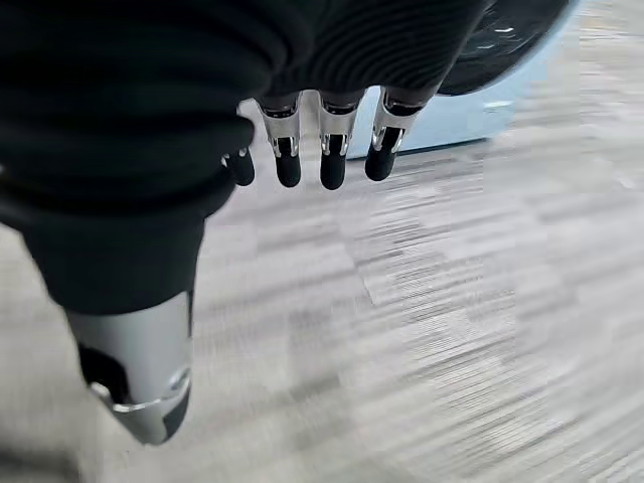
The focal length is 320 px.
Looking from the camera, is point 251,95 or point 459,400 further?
point 459,400

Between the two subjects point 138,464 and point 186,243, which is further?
point 138,464

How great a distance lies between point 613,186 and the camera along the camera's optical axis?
3.027 ft

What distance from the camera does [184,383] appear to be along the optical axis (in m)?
0.10

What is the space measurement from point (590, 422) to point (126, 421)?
0.78 metres

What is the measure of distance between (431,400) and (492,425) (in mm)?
108

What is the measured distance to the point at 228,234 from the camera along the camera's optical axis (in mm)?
779

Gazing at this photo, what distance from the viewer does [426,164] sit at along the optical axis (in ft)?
3.08

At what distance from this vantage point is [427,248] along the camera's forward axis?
770mm

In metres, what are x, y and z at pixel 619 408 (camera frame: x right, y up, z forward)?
(0.581, -0.280, 0.580)

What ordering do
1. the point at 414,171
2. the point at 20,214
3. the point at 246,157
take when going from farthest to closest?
the point at 414,171 > the point at 246,157 > the point at 20,214

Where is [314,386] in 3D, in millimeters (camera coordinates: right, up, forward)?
(14, -240, 589)

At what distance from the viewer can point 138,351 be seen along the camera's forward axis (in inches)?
3.32

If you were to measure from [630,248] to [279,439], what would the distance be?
37.83 inches

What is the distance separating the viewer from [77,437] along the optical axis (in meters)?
0.54

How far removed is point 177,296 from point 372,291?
2.123ft

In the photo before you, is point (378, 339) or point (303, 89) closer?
point (303, 89)

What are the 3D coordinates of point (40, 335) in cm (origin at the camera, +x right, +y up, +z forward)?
(-53.6, -15.7, 63.7)

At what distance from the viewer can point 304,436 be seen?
54.6cm

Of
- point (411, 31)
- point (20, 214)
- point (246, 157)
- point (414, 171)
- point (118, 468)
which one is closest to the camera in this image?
point (20, 214)

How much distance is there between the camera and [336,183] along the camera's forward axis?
197 millimetres

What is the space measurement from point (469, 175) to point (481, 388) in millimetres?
600

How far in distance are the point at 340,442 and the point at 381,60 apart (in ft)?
1.93
